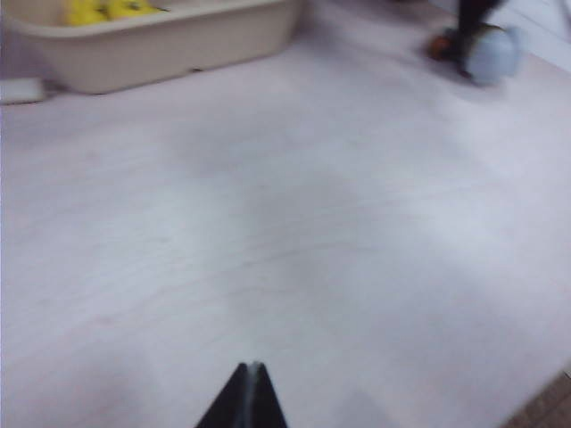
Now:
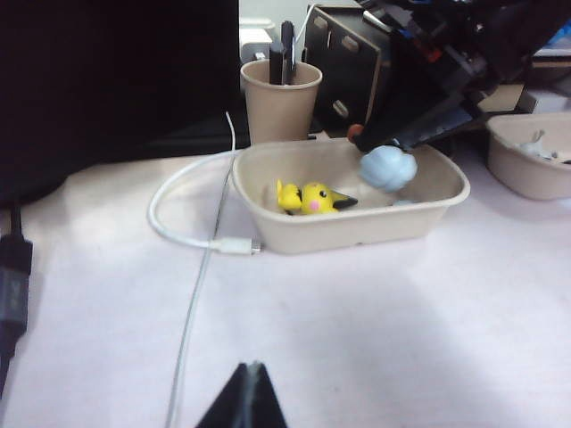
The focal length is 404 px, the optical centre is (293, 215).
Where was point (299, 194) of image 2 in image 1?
[103, 10]
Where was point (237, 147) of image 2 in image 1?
out of view
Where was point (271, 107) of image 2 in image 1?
out of view
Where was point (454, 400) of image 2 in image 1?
[306, 227]
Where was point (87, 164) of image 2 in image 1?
out of view
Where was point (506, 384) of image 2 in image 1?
[364, 200]
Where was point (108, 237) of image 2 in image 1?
out of view
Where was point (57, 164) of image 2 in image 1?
out of view
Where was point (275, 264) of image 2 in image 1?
[80, 108]
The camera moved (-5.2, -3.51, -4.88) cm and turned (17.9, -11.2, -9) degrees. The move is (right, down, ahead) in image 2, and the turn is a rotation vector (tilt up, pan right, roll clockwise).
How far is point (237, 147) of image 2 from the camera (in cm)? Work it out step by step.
In image 1: out of view, so can't triangulate
Depth by eye ≈ 43.2 cm
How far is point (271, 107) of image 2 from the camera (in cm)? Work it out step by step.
In image 1: out of view, so can't triangulate
Depth by eye ≈ 35.9 cm
